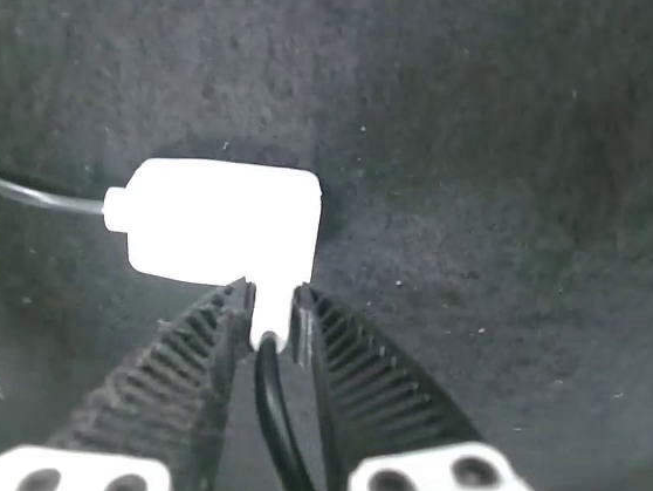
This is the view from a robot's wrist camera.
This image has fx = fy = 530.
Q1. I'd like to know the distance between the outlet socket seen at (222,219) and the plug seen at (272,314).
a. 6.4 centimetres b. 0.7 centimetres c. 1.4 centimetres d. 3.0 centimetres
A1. d

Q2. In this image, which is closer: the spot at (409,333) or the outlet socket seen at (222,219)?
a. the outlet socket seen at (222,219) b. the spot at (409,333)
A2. a

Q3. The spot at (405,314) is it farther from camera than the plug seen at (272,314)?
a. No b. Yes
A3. b

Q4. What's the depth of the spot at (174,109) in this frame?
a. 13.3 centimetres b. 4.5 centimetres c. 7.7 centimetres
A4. a

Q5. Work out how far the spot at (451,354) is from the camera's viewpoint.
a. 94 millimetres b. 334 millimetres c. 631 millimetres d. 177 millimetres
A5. d

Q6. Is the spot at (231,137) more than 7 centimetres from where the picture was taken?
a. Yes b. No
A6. a

